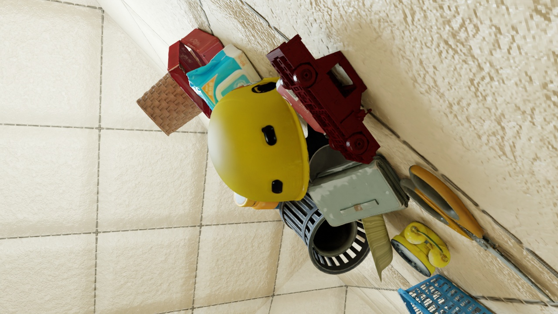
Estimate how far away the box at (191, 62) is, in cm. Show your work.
Opposite edges: (213, 35), (199, 108)
True size parallel to the image plane ≈ 16.7 cm
Apparent size = √((213 − 199)² + (108 − 35)²) = 74 px
Focal length ≈ 400 px
Depth = focal length × true size ÷ apparent size = 400 × 16.7 ÷ 74 = 90.3 cm
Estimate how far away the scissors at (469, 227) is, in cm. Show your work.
Opposite edges: (406, 178), (553, 301)
True size parallel to the image plane ≈ 23.5 cm
Apparent size = √((553 − 406)² + (301 − 178)²) = 192 px
Depth = focal length × true size ÷ apparent size = 400 × 23.5 ÷ 192 = 49.0 cm
